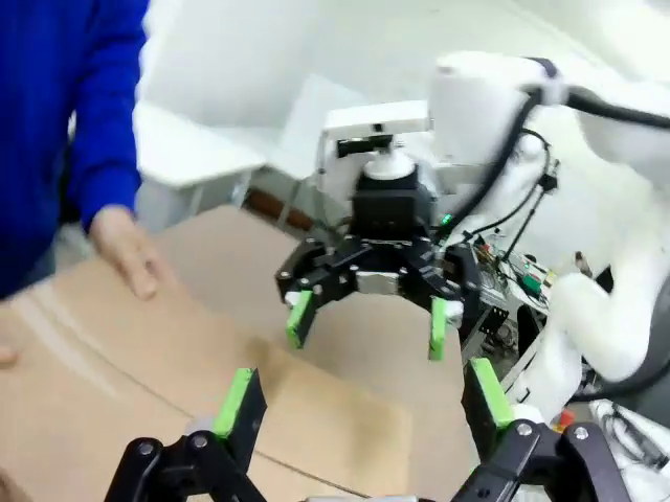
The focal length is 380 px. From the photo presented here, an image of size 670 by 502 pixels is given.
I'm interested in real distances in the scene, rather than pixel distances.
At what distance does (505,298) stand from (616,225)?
2.073m

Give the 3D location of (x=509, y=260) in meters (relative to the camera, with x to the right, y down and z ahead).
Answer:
(1.052, 0.025, 2.149)

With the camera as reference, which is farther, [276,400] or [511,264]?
[511,264]

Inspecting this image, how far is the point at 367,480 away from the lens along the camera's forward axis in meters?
0.252

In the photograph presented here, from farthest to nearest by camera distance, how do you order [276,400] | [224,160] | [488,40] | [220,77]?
[488,40], [220,77], [224,160], [276,400]

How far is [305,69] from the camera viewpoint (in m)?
2.945

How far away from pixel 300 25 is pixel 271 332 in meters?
2.653

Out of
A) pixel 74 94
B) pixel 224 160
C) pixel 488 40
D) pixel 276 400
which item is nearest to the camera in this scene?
pixel 276 400

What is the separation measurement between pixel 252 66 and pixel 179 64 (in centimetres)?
73.6

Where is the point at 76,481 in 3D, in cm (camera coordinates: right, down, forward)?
(-15.0, 13.0, 15.6)

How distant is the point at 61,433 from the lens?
0.175 meters

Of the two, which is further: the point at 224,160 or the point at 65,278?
the point at 224,160

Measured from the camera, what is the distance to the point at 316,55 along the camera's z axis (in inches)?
112.23

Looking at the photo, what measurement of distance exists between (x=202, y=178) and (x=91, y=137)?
57.8cm

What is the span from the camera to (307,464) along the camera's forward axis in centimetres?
24.6

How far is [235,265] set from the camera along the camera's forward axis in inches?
25.33

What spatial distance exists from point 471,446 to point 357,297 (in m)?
0.353

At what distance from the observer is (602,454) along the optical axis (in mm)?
71

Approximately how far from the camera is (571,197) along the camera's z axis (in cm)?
276.9

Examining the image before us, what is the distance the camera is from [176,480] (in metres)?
0.089

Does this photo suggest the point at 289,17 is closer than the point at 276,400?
No

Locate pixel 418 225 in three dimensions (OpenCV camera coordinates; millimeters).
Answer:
(67, -26, 306)

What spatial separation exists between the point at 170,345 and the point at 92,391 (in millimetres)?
83
